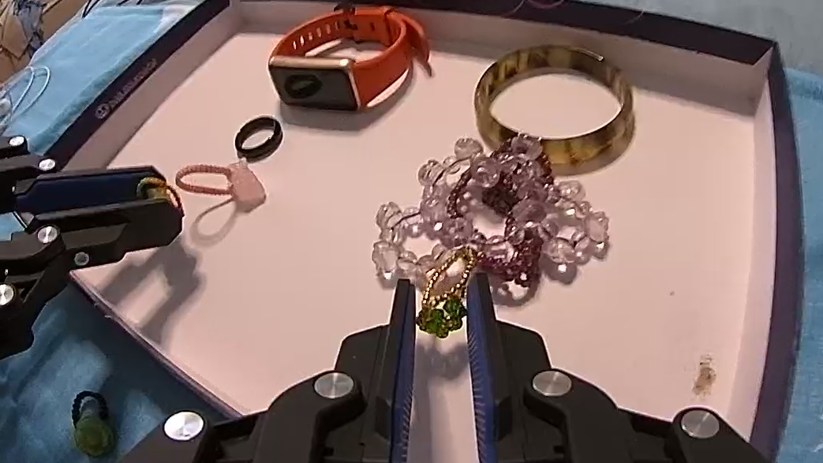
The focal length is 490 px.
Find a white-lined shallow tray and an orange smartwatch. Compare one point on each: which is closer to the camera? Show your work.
White-lined shallow tray: at (248, 306), depth ≈ 15.0 cm
Orange smartwatch: at (314, 82), depth ≈ 19.6 cm
Depths: 15.0 < 19.6
Closer to the camera: white-lined shallow tray
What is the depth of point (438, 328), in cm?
12.3
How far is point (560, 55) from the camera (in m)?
0.20
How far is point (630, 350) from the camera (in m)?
0.12
